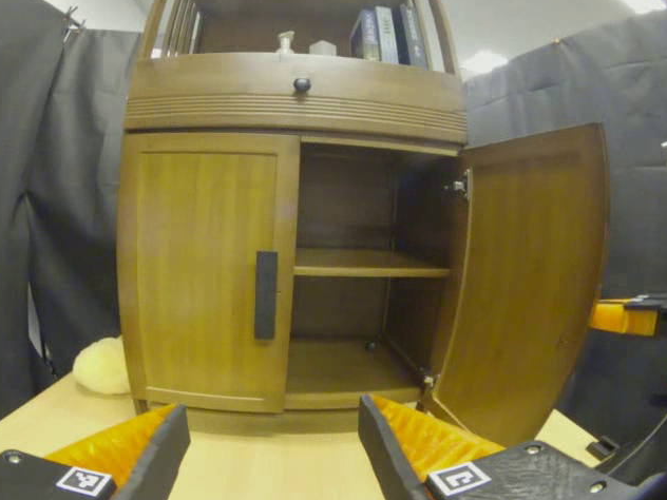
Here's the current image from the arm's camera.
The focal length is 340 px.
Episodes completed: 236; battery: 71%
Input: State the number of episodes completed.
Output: 236 episodes
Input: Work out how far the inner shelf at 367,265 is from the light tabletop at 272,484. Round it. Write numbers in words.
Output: Forty-five centimetres
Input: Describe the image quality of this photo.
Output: The photo is evenly lit but slightly soft, with wide-angle distortion.
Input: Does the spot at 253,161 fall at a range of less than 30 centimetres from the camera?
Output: No
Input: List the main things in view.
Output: Wooden cabinet, books, dark curtains, gripper fingers, yellow fluffy object
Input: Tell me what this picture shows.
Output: A brown wooden cabinet with its right door open stands on a light surface in front of dark curtains, with black and orange gripper fingers in the foreground.
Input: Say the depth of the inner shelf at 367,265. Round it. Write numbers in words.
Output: Fifty-seven centimetres
